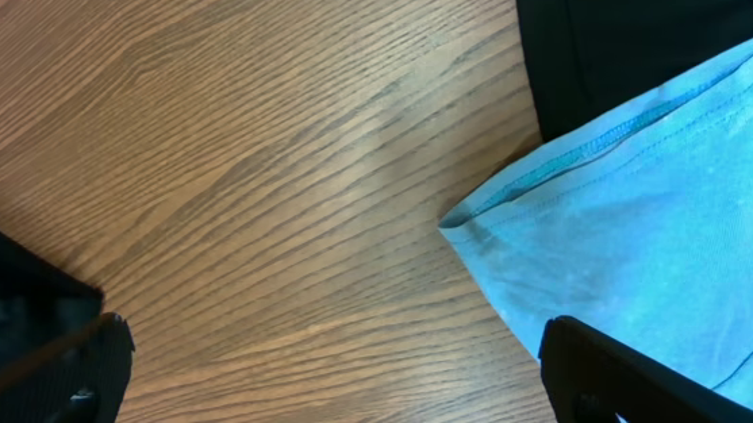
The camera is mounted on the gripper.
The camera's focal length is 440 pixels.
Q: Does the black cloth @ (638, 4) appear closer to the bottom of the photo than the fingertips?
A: No.
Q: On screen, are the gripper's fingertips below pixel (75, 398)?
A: No.
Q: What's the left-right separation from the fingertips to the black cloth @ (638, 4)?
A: Right: 0.144 m.
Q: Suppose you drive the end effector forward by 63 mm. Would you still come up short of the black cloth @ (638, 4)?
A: Yes.
